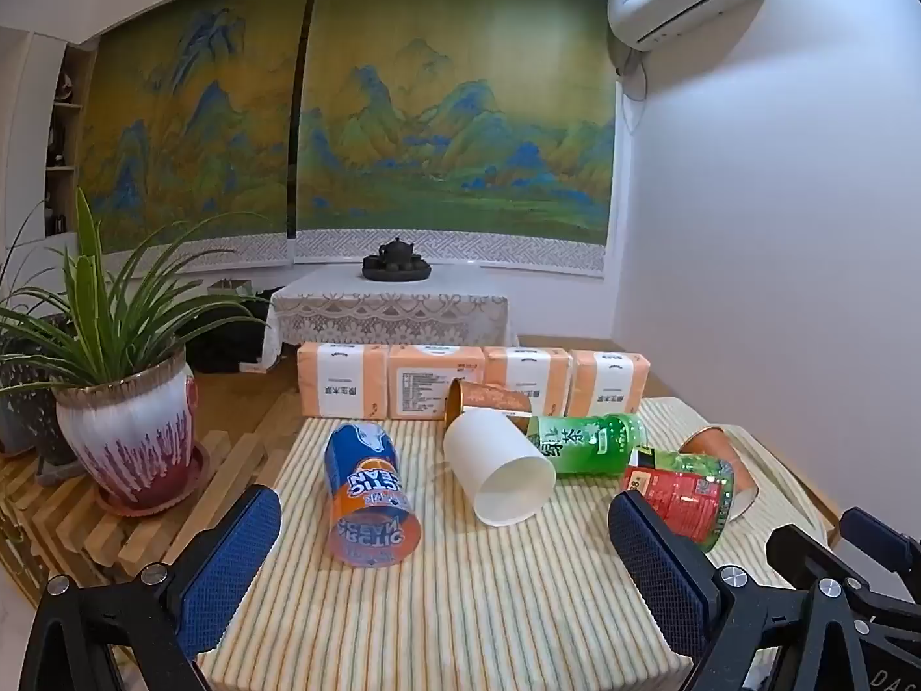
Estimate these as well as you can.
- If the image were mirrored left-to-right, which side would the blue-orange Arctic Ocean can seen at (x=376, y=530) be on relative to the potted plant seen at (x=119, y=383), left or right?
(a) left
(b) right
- (a) left
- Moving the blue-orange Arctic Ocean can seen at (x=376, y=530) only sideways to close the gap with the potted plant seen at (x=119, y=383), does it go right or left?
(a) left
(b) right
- (a) left
